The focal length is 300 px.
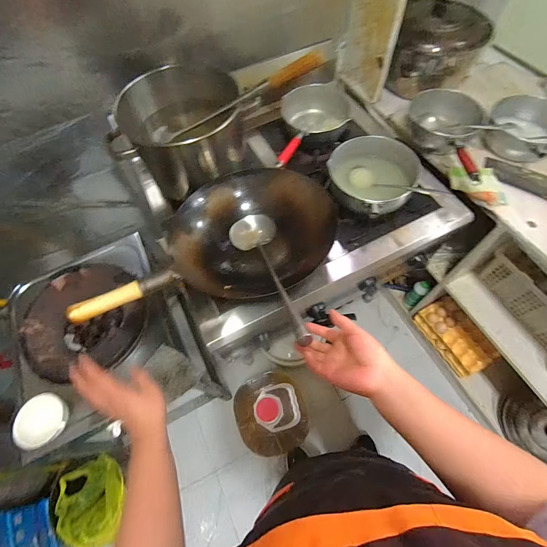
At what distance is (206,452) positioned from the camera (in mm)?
1148

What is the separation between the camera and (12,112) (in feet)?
2.424

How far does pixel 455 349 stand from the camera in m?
1.104

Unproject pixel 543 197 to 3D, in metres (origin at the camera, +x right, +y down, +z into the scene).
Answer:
(0.666, -0.188, 0.735)

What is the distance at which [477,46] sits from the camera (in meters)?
0.822

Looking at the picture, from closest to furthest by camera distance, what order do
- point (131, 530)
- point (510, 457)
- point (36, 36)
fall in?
point (510, 457) → point (131, 530) → point (36, 36)

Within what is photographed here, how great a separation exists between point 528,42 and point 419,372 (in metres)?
1.359

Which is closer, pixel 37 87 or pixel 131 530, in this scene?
pixel 131 530

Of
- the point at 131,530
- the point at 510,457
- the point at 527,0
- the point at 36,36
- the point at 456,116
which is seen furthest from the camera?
the point at 527,0

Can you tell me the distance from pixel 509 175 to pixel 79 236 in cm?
138.8

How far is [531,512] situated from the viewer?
0.916 ft

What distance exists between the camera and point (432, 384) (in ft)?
4.116

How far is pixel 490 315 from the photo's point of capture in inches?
36.41

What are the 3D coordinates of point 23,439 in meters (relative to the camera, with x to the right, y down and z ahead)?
(-0.536, 0.356, 0.638)

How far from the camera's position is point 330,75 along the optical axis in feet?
3.269

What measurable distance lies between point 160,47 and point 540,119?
1056 mm

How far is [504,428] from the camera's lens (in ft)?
3.485

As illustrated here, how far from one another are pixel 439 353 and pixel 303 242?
84.6 centimetres

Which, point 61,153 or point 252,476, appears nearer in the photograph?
point 61,153

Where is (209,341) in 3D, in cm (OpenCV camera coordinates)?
(-13.8, 14.8, 64.6)

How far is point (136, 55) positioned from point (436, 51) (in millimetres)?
842

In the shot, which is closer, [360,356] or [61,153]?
[360,356]

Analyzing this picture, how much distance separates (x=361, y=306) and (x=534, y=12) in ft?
4.128
